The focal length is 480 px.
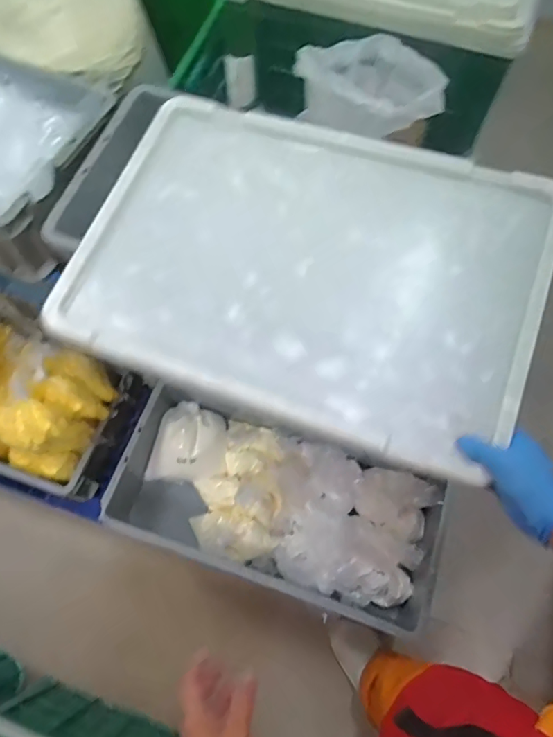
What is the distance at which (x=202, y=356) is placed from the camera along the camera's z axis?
0.635 m

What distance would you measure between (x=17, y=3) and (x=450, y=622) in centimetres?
176.3

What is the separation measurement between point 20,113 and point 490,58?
37.67 inches

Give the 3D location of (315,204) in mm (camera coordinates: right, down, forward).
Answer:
(57, -237, 695)

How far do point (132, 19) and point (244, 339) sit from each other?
2.894ft

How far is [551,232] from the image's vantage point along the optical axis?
622 mm

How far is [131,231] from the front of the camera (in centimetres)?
69.7

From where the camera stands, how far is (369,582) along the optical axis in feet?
3.359

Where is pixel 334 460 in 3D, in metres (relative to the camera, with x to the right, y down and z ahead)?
(0.130, 0.207, 1.085)

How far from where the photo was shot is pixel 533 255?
2.044ft

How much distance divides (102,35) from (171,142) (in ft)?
1.740

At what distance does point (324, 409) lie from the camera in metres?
0.605

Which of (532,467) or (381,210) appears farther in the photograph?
(381,210)

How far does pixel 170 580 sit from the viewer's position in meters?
1.216

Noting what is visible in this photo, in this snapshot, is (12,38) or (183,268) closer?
(183,268)

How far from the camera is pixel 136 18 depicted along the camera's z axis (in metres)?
1.062

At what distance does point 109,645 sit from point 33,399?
594 mm

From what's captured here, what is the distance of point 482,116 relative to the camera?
120.0 centimetres

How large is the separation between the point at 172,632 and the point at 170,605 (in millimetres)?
60

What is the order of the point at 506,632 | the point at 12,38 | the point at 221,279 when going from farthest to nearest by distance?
the point at 506,632, the point at 12,38, the point at 221,279

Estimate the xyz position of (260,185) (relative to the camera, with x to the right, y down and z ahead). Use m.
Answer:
(-0.024, -0.269, 0.711)

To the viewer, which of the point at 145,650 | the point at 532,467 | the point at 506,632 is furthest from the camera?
the point at 506,632

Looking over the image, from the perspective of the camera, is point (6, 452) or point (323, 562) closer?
point (323, 562)
